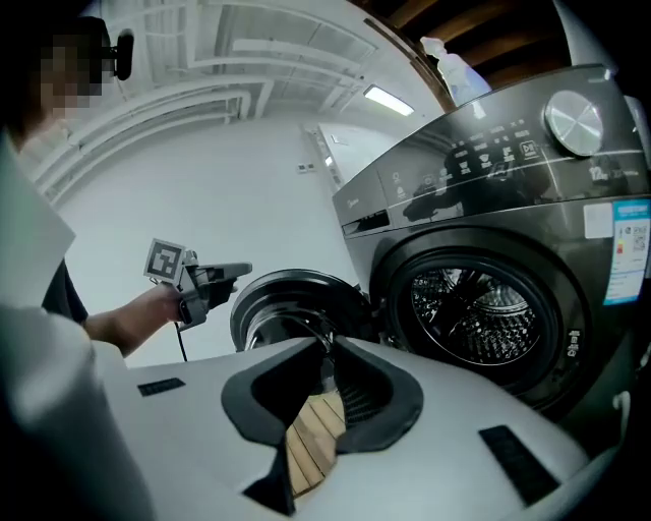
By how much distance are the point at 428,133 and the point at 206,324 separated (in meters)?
1.540

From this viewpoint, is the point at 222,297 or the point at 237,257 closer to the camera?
the point at 222,297

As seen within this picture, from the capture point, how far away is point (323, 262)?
1.557 m

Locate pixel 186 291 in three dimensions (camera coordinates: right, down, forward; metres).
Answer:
(-0.230, 0.049, 0.199)

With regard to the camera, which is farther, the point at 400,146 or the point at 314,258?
the point at 314,258

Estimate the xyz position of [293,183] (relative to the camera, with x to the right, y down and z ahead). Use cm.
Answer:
(-32.6, -77.6, 141.1)

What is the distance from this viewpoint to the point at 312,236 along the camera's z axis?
1505mm

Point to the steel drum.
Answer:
(478,310)

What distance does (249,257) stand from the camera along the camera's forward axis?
47.60 inches

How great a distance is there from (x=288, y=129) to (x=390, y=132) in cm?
213.0

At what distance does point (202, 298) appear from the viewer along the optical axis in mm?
237

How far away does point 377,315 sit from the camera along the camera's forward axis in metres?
0.418

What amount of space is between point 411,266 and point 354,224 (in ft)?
0.568

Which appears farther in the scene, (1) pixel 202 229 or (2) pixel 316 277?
(1) pixel 202 229

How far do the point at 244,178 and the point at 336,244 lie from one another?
1.107 m

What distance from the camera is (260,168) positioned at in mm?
1251

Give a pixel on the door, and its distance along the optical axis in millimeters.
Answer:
(295, 304), 384 millimeters

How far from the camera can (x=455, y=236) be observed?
17.8 cm

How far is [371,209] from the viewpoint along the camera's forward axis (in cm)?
30.1
